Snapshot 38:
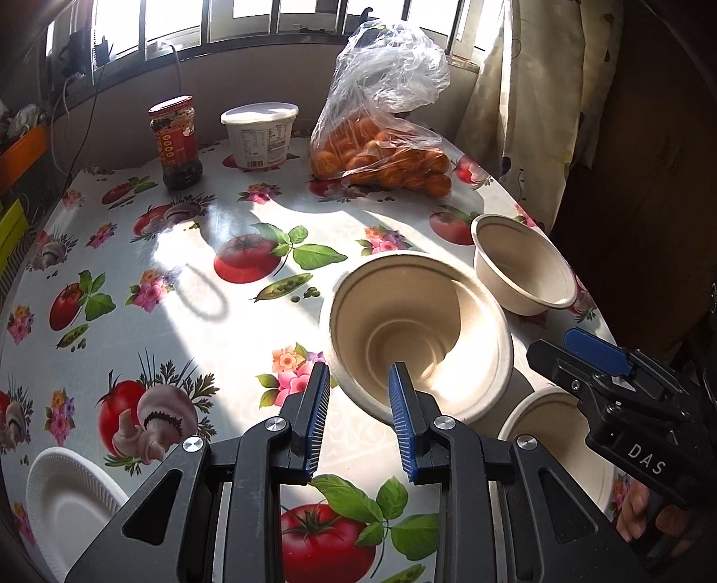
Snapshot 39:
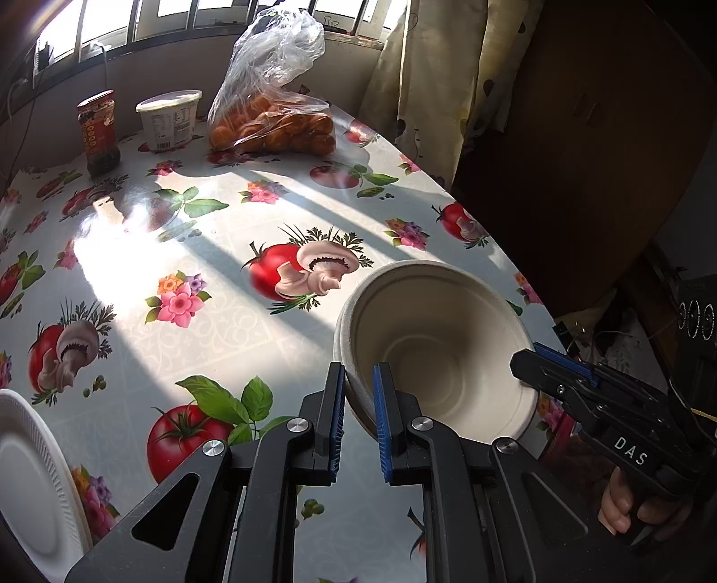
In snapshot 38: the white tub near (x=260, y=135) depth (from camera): 0.31 metres
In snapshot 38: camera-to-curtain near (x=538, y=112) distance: 0.35 metres
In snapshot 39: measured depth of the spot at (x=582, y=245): 0.67 metres
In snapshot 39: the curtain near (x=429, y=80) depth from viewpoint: 0.42 metres
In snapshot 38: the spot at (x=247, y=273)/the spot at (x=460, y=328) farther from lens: The spot at (x=247, y=273)
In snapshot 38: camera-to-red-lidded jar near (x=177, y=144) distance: 0.27 metres
